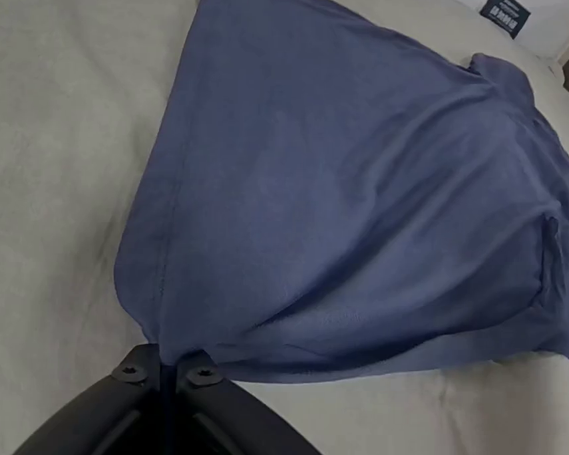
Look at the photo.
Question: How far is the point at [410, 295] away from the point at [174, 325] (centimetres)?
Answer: about 17 cm

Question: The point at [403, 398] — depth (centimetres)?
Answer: about 24 cm

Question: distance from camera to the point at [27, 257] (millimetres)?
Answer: about 165 mm

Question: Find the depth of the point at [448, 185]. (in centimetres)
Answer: about 34 cm

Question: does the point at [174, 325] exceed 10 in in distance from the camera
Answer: no

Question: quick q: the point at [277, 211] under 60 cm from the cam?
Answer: yes

